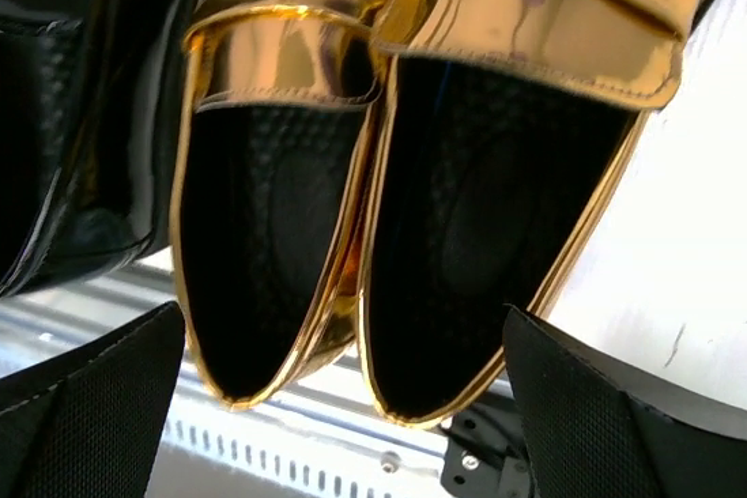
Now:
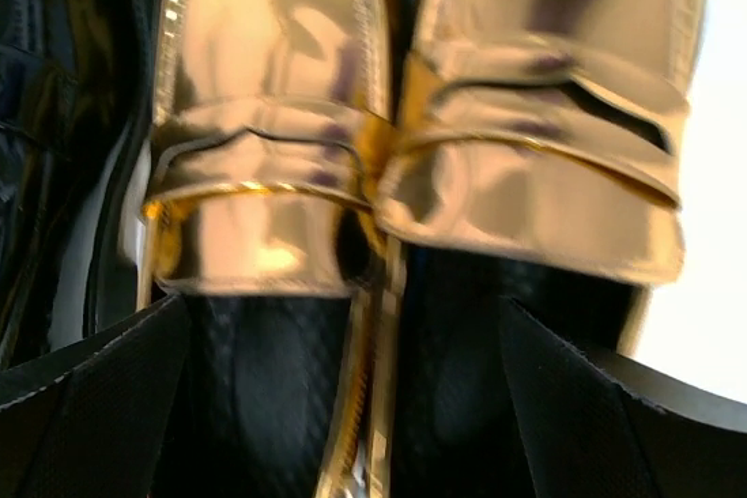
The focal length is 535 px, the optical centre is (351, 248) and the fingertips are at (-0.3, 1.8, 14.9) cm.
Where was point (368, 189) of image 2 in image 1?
[377, 15]
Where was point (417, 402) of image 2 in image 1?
[427, 242]
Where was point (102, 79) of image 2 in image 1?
out of view
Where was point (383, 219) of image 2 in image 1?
[381, 37]
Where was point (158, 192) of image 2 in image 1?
[197, 20]
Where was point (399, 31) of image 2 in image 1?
out of view
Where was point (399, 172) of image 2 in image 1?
out of view
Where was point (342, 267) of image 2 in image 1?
[345, 85]
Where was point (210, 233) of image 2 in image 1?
[235, 52]
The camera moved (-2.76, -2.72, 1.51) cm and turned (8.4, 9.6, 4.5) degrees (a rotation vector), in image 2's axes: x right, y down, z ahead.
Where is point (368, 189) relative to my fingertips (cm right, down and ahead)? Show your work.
Same point in image 1: (377, 15)
Lens distortion: small
With the camera's turn undone = (377, 15) rotated by (-8.4, -9.6, -4.5) degrees = (273, 104)
Parallax in x = 273 − 368 = -95 px
Pixels from centre = 273 − 351 = -78 px
Depth = (focal length × move right − pixels from centre × move ahead) / parallax = (535 × (-2.76) − (-78) × 1.51) / (-95) = (-1476.6 − (-117.78)) / (-95) = -1358.82 / (-95) = 14.3 cm
Right of the camera = (x − centre x) × depth / focal length = (368 − 351) × 14.3 / 535 = 0.5 cm
Down from the camera = (y − centre y) × depth / focal length = (189 − 248) × 14.3 / 535 = -1.6 cm
From the fingertips = (right, down, depth) − fingertips = (0.5, -1.6, 14.3) − (-0.3, 1.8, 14.9) = (0.8, -3.4, -0.6) cm
Between the fingers? no
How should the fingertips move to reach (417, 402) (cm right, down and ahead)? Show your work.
Same point in image 1: (427, 242)
Lens distortion: small
With the camera's turn undone = (427, 242) rotated by (-8.4, -9.6, -4.5) degrees = (339, 318)
Parallax in y = 318 − 402 = -84 px
Pixels from centre = 318 − 248 = 70 px
Depth = (focal length × move down − pixels from centre × move ahead) / parallax = (535 × (-2.72) − 70 × 1.51) / (-84) = (-1455.2 − 105.7) / (-84) = -1560.9 / (-84) = 18.6 cm
Right of the camera = (x − centre x) × depth / focal length = (417 − 351) × 18.6 / 535 = 2.3 cm
Down from the camera = (y − centre y) × depth / focal length = (402 − 248) × 18.6 / 535 = 5.4 cm
From the fingertips = (right, down, depth) − fingertips = (2.3, 5.4, 18.6) − (-0.3, 1.8, 14.9) = (2.6, 3.6, 3.7) cm
Between the fingers? no
